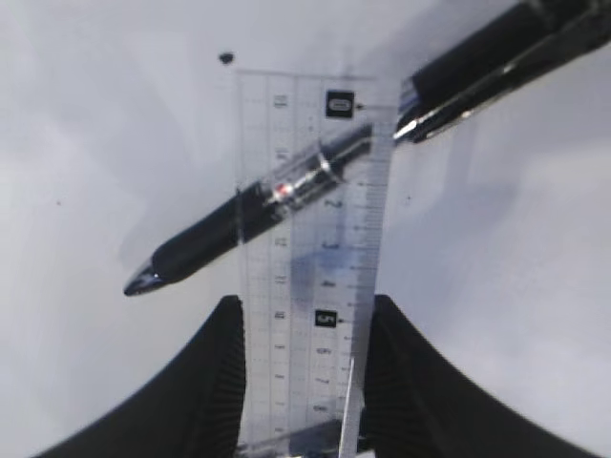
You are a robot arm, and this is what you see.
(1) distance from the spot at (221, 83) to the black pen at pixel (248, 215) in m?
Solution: 0.031 m
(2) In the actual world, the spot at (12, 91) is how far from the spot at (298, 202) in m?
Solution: 0.073 m
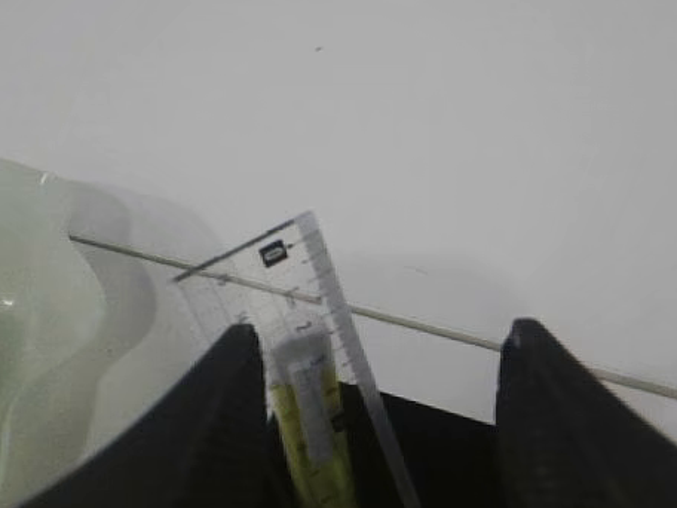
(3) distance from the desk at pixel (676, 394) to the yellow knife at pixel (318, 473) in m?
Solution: 0.156 m
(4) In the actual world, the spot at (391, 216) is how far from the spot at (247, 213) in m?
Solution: 0.072 m
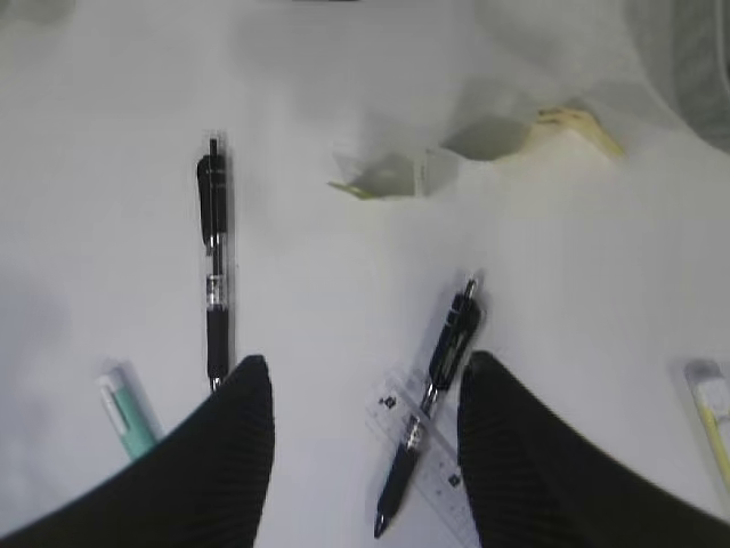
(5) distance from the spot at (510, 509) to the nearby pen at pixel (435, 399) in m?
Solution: 0.211 m
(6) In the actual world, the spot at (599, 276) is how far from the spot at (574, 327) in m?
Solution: 0.028 m
